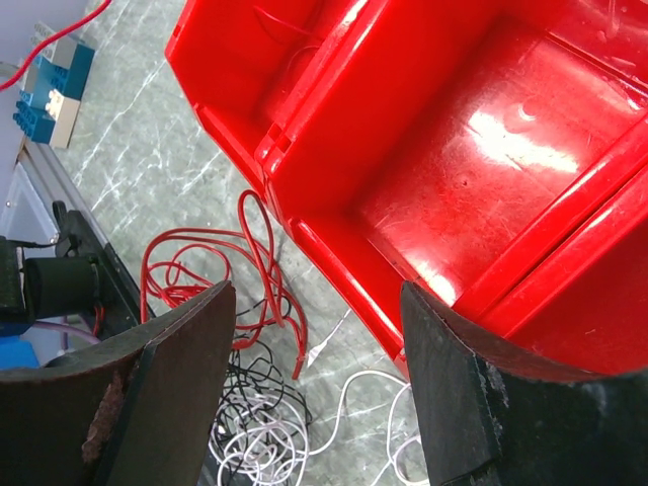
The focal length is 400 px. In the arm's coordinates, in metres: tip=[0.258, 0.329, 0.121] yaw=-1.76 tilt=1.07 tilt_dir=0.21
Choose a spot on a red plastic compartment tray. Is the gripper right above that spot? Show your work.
Red plastic compartment tray: pixel (453, 147)
Spot straight below the gripper: (425, 282)
Offset right in the picture ≈ 0.018 m
Offset up in the picture ≈ 0.076 m
Picture right, in the arm's axes = (cos(yaw), sin(yaw)) = (cos(-1.76), sin(-1.76)) = (-0.188, -0.982)
Picture up, in the arm's axes = (-sin(yaw), cos(yaw)) = (0.982, -0.188)
Move = offset right * picture right + offset up * picture up = 0.018 * (-0.188, -0.982) + 0.076 * (0.982, -0.188) = (0.071, -0.032) m
Goal = tip + move = (0.258, 0.329) + (0.071, -0.032) = (0.329, 0.297) m
Length of the move = sqrt(0.071^2 + (-0.032)^2) = 0.078 m
Lined up (within 0.02 m)? 0.078 >= 0.02, so no
